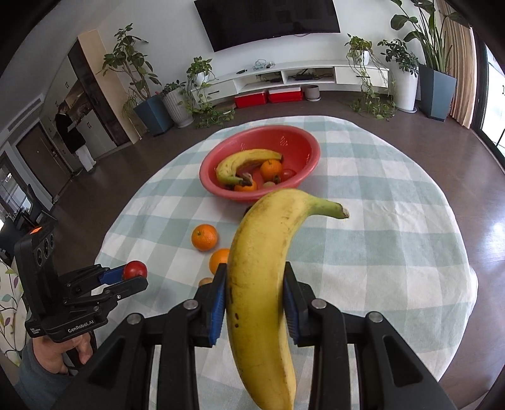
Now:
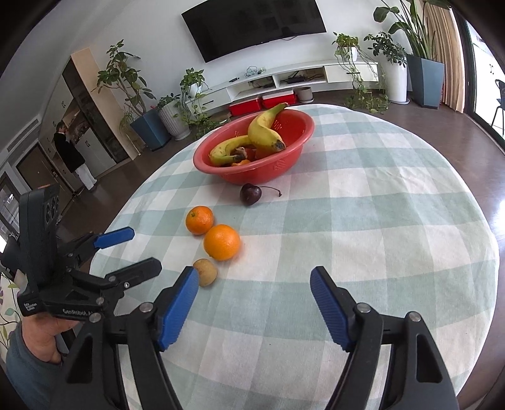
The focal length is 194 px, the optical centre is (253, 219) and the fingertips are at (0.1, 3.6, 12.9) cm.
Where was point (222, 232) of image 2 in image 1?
[225, 256]
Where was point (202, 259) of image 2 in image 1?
[207, 278]
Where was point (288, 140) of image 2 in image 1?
[292, 162]
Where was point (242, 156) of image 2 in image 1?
[248, 183]
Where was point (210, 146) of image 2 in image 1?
[217, 159]
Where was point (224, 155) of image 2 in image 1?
[230, 175]
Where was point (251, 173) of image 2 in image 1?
[255, 199]
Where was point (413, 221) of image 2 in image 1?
[397, 261]
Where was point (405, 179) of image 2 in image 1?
[399, 216]
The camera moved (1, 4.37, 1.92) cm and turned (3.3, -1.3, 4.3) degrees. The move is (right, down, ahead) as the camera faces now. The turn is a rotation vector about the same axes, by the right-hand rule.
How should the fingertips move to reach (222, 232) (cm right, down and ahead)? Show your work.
Match in image 1: (225, 256)
Lens distortion: small
Without the rotation = (225, 256) rotated by (-3.3, 1.3, -4.3) degrees = (232, 269)
Parallax in y = 269 - 232 = 37 px
Pixels from centre = 269 - 219 = 50 px
Depth = (focal length * move down - pixels from centre * move ahead) / parallax = (194 * 4.37 - 50 * 1.92) / 37 = (847.78 - 96) / 37 = 751.78 / 37 = 20.3 cm
Right of the camera = (x - centre x) * depth / focal length = (222 - 253) * 20.3 / 194 = -3.2 cm
Down from the camera = (y - centre y) * depth / focal length = (232 - 219) * 20.3 / 194 = 1.4 cm
From the fingertips = (right, down, depth) - fingertips = (-3.2, 1.4, 20.3) - (0.1, 3.6, 12.9) = (-3.3, -2.2, 7.4) cm
Between the fingers? no
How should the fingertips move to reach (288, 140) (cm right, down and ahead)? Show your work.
Match in image 1: (292, 162)
Lens distortion: too large to triangulate
Estimated depth: about 31.3 cm
Right of the camera: about 6.1 cm
Down from the camera: about -13.6 cm
From the fingertips = (right, down, depth) - fingertips = (6.1, -13.6, 31.3) - (0.1, 3.6, 12.9) = (6.0, -17.2, 18.4) cm
Between the fingers? no
